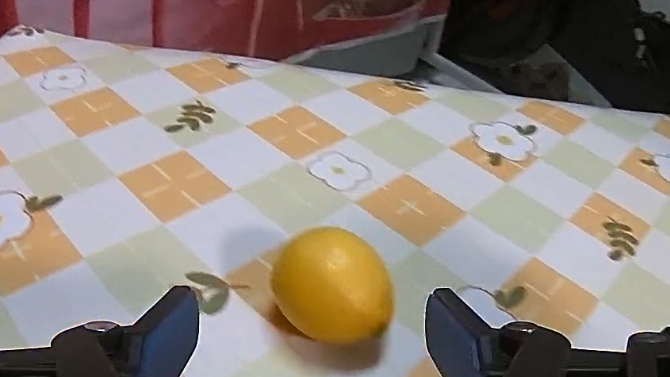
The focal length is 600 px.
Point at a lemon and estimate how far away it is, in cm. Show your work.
Pixel: (331, 283)
Endpoints: (304, 231), (359, 341)
Size in pixels = √((359 - 304)² + (341 - 231)²) = 123 px
Real size ≈ 6.0 cm
Depth = focal length · real size / size in pixels = 600 · 6.0 / 123 = 29.3 cm
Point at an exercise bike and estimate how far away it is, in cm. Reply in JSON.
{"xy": [517, 1], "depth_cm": 136.3}
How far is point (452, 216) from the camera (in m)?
0.40
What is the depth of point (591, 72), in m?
1.30
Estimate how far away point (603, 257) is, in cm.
37.7
